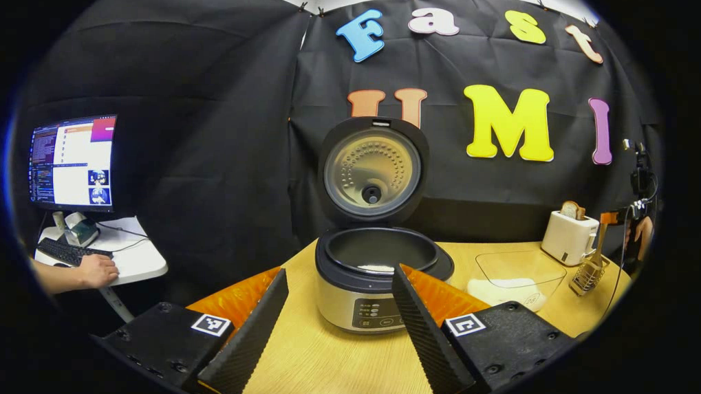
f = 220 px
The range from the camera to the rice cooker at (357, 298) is 0.24 m.
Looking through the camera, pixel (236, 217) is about 0.80 m away.
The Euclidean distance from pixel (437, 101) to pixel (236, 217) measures 0.94 m.
